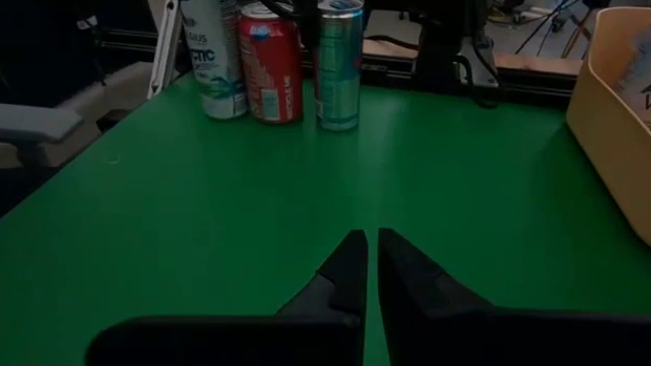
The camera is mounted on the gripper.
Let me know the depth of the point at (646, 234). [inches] 10.4 in
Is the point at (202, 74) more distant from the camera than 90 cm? Nope
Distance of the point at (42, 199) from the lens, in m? 0.319 m
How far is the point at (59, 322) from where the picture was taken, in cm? 23.1 cm
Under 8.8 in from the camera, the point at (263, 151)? Nope
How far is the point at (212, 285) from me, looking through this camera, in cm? 25.1 cm
